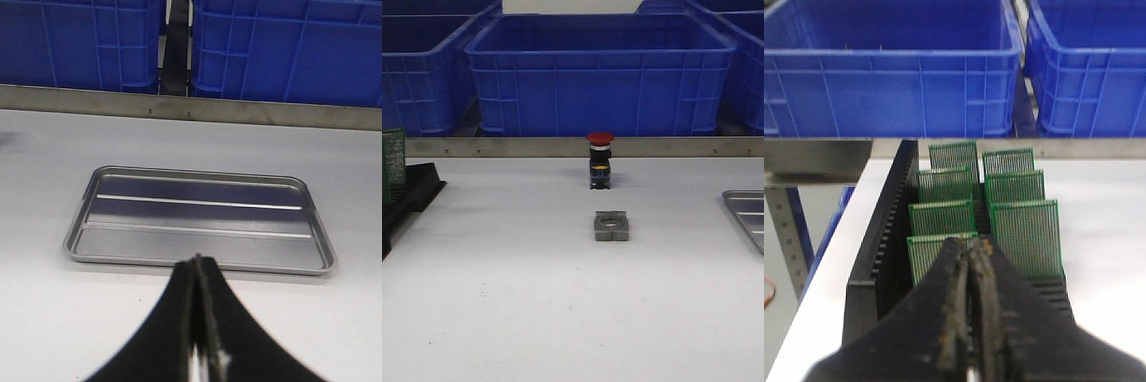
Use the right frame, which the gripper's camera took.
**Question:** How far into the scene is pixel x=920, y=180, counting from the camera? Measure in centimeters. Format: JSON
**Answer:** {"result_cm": 42.8}

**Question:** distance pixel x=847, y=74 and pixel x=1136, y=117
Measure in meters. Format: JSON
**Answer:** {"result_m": 0.439}

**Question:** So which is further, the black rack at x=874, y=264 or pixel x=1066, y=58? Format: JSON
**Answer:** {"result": "pixel x=1066, y=58"}

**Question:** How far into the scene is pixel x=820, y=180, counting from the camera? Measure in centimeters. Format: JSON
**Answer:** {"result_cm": 68.0}

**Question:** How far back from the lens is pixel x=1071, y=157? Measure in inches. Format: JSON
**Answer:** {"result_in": 24.9}

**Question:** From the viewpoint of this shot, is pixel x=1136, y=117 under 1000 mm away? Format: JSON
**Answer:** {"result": true}

